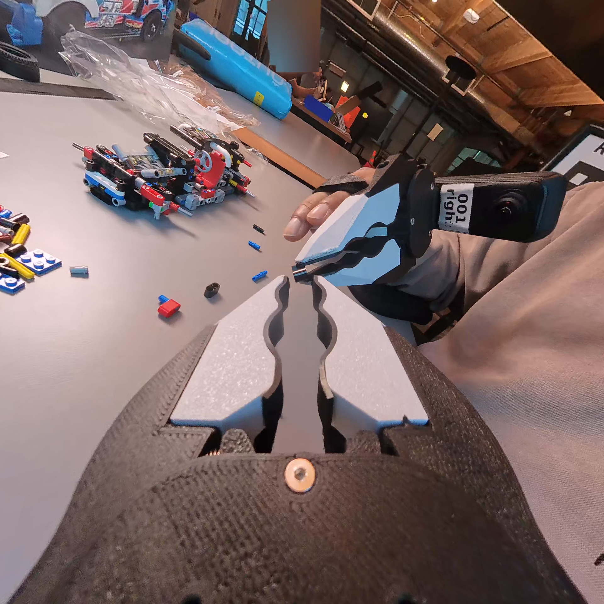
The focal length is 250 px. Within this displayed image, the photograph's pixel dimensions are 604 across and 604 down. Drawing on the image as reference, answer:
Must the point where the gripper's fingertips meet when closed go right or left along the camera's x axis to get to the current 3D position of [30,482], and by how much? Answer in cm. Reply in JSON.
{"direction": "left", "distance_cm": 11.2}

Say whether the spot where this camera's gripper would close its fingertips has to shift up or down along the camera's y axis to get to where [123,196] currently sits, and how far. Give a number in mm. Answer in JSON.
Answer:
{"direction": "up", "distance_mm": 84}

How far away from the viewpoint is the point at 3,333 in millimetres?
135

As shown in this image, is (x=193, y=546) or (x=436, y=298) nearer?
(x=193, y=546)

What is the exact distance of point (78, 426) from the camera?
12.4cm

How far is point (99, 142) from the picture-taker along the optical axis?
0.312 meters

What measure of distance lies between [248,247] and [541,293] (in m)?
0.311

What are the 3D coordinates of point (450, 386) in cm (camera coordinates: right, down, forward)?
(4.3, 2.4, 7.3)

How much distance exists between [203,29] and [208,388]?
3.872ft

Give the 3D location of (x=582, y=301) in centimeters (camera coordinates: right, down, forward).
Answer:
(22.8, 0.0, 20.6)

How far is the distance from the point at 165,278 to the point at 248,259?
0.101m

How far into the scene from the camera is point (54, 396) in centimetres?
12.7

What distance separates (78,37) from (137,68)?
68 mm

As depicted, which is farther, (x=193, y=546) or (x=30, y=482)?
(x=30, y=482)

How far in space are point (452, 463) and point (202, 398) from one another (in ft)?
0.205

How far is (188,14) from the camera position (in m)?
2.364

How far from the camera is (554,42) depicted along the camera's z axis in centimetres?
290.8

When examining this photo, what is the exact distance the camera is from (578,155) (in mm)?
546

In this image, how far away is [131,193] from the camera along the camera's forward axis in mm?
246

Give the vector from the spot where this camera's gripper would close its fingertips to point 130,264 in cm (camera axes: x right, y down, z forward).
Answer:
(-14.0, -1.6, 5.4)

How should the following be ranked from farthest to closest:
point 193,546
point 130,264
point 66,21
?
point 66,21
point 130,264
point 193,546

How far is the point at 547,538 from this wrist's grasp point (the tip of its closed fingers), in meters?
0.222

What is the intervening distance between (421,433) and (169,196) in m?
0.291

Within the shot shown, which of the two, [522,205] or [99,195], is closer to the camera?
[522,205]

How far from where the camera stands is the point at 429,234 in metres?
0.232

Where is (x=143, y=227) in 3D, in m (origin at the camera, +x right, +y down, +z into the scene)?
(-0.153, -0.072, 0.245)

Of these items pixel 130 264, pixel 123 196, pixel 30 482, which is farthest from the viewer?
pixel 123 196
